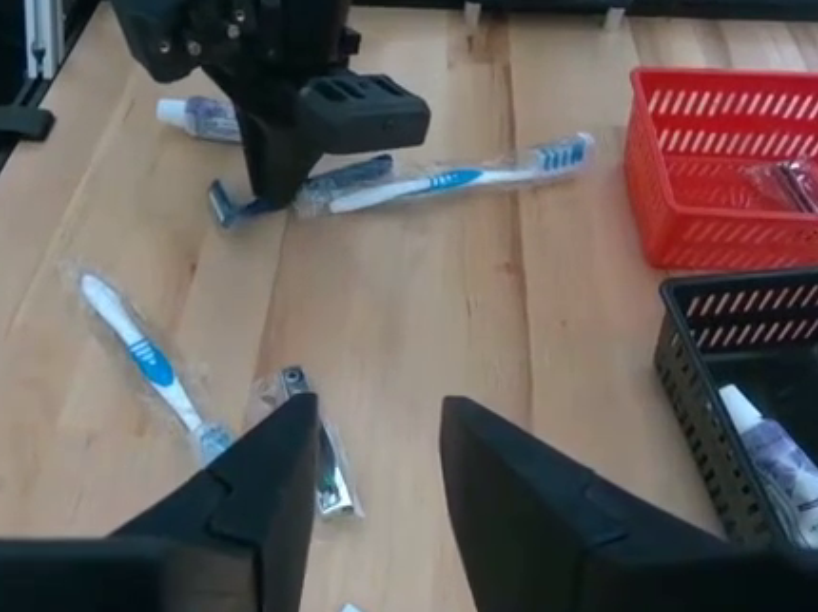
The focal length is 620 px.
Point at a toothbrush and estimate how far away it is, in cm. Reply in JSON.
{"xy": [560, 156], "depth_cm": 37.8}
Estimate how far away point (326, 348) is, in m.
0.319
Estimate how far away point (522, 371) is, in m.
0.308
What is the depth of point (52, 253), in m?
0.361
